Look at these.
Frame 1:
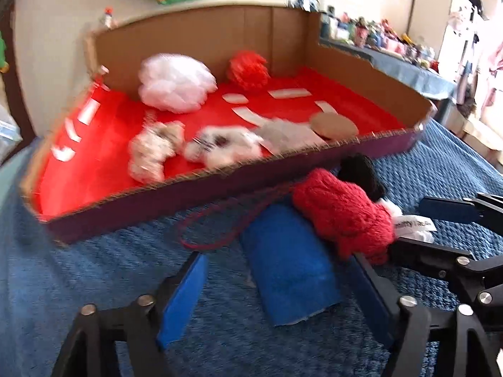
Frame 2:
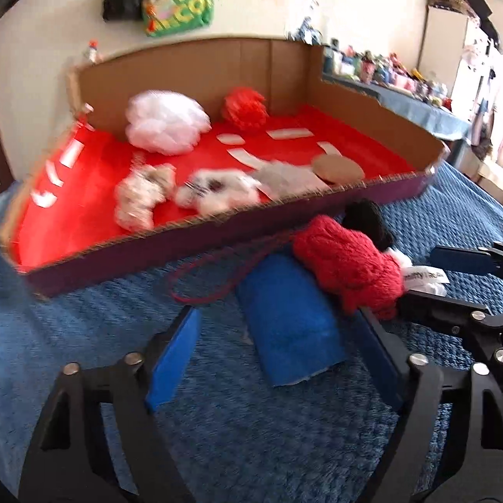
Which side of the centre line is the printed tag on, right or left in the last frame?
right
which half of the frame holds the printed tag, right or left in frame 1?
right
